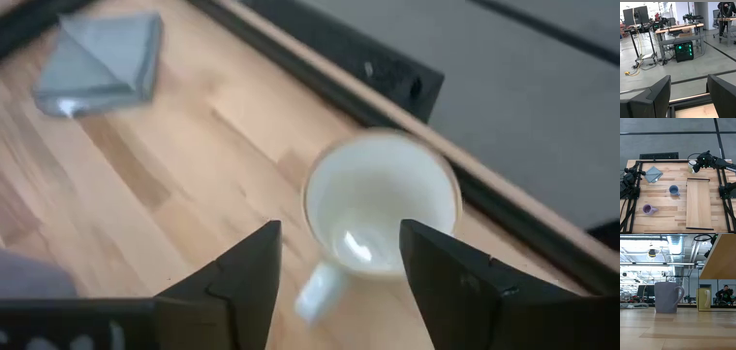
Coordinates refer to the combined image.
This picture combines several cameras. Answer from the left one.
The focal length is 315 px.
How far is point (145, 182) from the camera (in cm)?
34.6
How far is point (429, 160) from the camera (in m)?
0.196
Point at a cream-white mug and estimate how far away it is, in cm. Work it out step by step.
Position in the image: (380, 206)
Edges: (331, 146), (392, 280)
Size in the image = √((392 − 331)² + (280 − 146)²) = 147 px
True size ≈ 9.0 cm
Depth = focal length × true size / size in the image = 315 × 9.0 / 147 = 19.3 cm
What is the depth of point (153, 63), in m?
0.408
